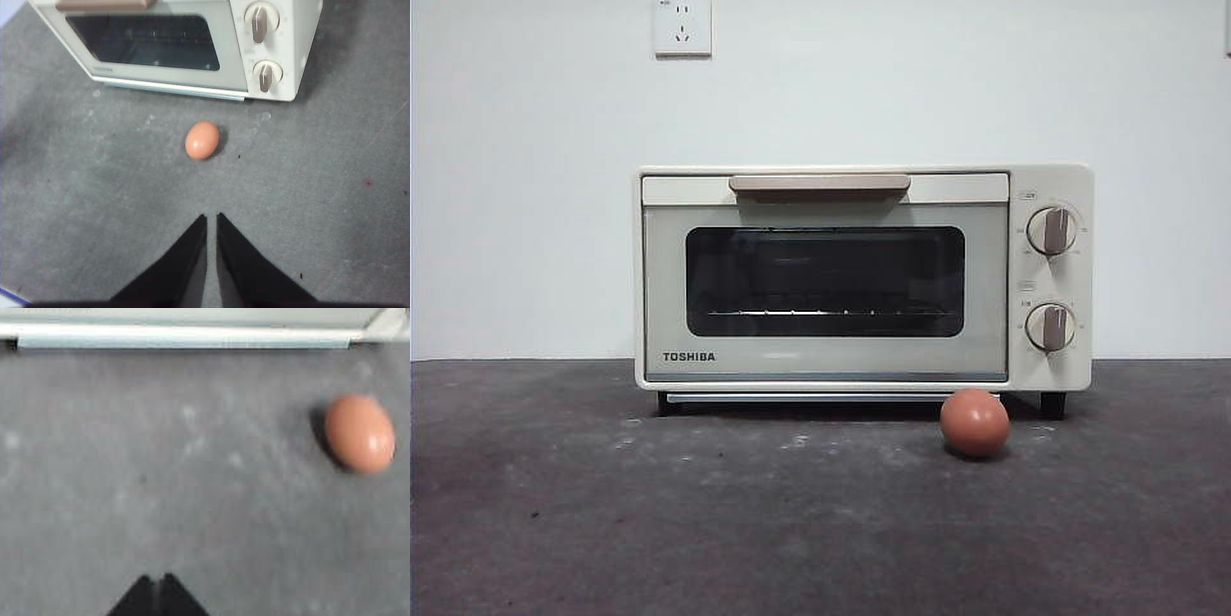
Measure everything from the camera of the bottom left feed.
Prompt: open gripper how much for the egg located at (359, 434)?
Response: 47 mm

